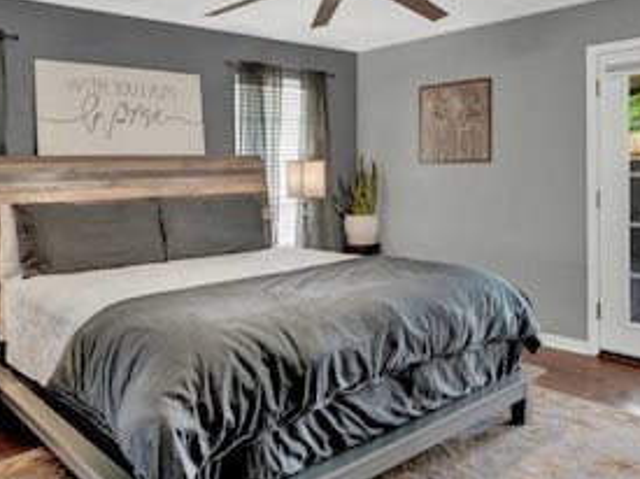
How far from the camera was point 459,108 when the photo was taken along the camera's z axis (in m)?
5.19

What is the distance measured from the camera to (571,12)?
448cm

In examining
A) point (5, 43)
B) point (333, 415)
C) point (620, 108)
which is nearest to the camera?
point (333, 415)

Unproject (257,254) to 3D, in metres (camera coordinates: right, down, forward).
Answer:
(-0.43, 0.08, 4.21)

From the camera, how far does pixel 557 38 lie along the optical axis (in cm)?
458

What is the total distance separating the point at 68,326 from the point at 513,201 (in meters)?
3.50

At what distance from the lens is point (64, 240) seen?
349cm

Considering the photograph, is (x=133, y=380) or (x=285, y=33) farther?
(x=285, y=33)

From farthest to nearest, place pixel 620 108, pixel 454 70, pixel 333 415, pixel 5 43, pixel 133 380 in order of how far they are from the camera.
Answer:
1. pixel 454 70
2. pixel 620 108
3. pixel 5 43
4. pixel 333 415
5. pixel 133 380

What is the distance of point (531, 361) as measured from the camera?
463cm

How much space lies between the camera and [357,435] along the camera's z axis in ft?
8.56

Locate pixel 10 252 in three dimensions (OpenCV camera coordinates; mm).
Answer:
(-1798, 69, 3534)

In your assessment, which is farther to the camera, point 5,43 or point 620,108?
point 620,108

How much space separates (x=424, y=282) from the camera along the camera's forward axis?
10.00 ft

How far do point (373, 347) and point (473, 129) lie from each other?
3.05m

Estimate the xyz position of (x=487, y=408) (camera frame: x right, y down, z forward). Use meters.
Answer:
(0.76, 0.77, 3.17)

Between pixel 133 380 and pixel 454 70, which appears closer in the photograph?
pixel 133 380

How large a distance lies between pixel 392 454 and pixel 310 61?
384cm

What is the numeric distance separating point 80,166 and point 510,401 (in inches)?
114

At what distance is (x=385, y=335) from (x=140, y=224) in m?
1.90

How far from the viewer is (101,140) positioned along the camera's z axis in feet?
13.6

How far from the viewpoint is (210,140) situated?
4839mm

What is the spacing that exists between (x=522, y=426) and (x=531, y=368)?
0.97 feet
